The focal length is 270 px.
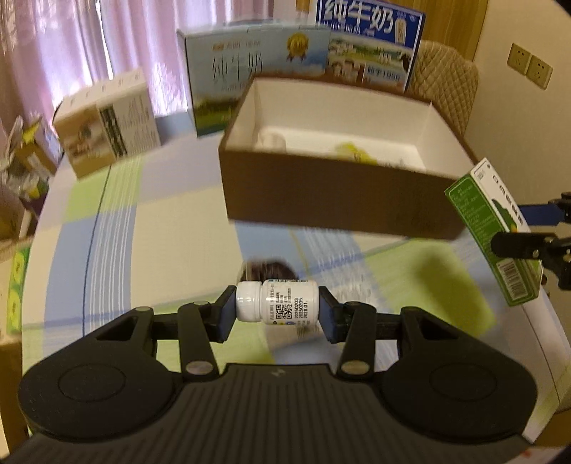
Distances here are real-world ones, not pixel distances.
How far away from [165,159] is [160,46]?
1031 mm

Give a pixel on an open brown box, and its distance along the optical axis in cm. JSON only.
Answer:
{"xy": [321, 193], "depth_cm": 29.5}

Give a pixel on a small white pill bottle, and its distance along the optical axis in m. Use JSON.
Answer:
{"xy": [277, 302], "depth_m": 0.136}

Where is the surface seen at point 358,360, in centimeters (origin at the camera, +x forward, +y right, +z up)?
(6.4, 2.2, -3.6)

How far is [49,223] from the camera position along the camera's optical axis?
32.8 centimetres

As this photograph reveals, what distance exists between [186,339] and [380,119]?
501 mm

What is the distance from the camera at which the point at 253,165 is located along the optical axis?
0.890ft

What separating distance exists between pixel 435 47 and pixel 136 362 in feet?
2.86

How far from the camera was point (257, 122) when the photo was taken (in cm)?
48.7

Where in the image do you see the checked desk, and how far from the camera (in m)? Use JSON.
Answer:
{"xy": [107, 228], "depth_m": 0.332}

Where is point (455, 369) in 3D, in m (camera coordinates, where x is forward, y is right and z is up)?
(0.051, 0.047, -0.037)

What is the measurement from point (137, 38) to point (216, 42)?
101.6 cm

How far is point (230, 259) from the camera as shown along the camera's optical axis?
0.32 m

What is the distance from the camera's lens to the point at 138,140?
413 mm

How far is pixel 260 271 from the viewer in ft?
0.88

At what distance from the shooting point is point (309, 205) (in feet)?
1.02

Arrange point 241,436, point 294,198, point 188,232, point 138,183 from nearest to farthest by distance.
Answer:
1. point 241,436
2. point 294,198
3. point 188,232
4. point 138,183

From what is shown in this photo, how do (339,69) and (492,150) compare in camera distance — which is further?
(492,150)

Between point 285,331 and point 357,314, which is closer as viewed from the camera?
point 357,314

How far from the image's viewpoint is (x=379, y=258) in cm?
32.4
